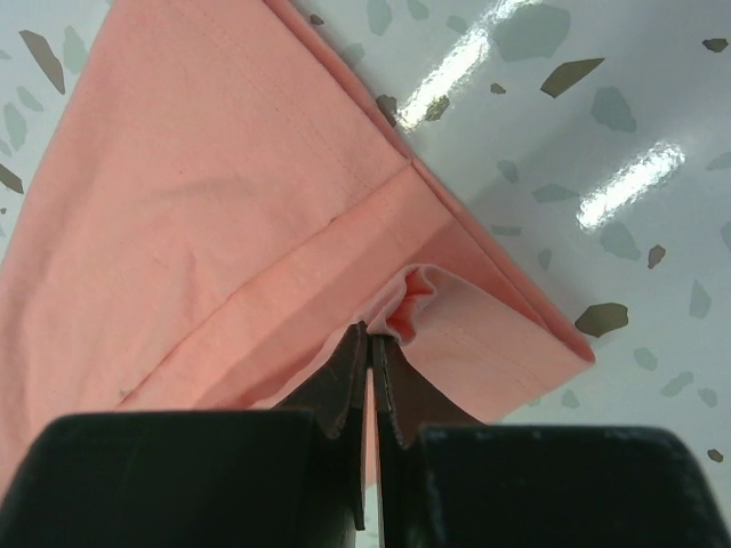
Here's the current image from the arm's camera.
Prompt: closer to camera: point (50, 224) or point (197, 34)? Tell me briefly.
Response: Comparing point (50, 224) and point (197, 34), the smaller distance from the camera belongs to point (197, 34).

Prompt: what depth is point (546, 152) at
Give it in metres. Tell me briefly.
Response: From where the picture was taken, point (546, 152) is about 0.152 m away.

Prompt: Estimate the true distance between point (197, 34) and point (192, 394). Give it in metres. Tell me briefly.
Response: The vector from point (197, 34) to point (192, 394) has a length of 0.191 m.

Prompt: Check the photo: how much farther is point (48, 420) than point (313, 148), in metres? Tell me briefly.
Response: From the camera, point (48, 420) is more distant than point (313, 148) by 0.136 m.

Prompt: Please report the distance between the lens and point (520, 314). Give it in metres. Tell me briefly.
Response: The distance from the camera to point (520, 314) is 0.176 m.

Prompt: Tell me if point (192, 394) is nearer to the camera than 0.7 m.
Response: Yes

Prompt: Tell me the distance between point (520, 314) and point (50, 224). Give it in metres. Tell me briefly.
Response: Straight-line distance, point (520, 314) to point (50, 224): 0.229 m.

